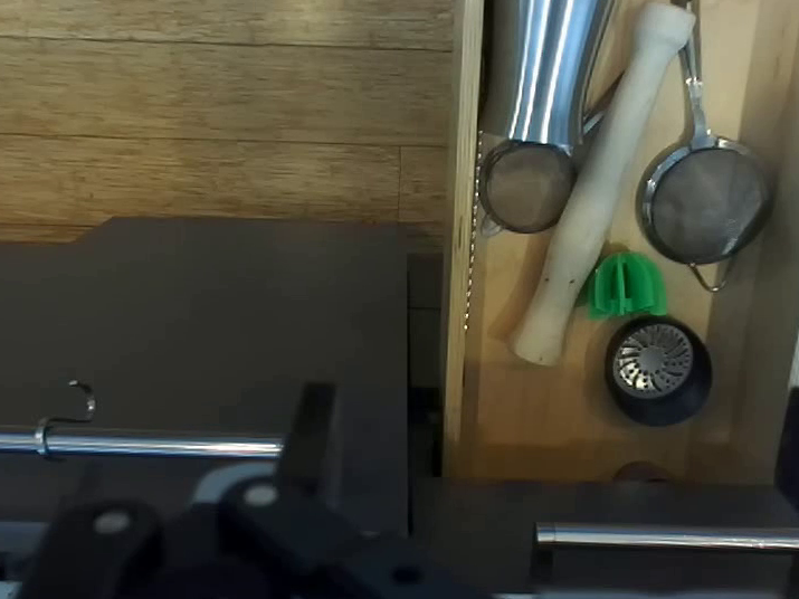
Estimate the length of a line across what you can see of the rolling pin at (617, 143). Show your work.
Real size: about 27.6 cm
Edges: (532, 363), (671, 6)
Apparent size = sqrt((671 - 532)^2 + (363 - 6)^2) = 383 px
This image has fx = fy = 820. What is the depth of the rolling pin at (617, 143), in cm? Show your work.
Distance = focal length * real size / apparent size = 820 * 27.6 / 383 = 59.1 cm
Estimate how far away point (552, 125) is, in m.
0.557
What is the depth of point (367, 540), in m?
0.099
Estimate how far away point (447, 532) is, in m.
0.539
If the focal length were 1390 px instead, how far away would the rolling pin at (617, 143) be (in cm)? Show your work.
Distance = focal length * real size / apparent size = 1390 * 27.6 / 383 = 100.2 cm
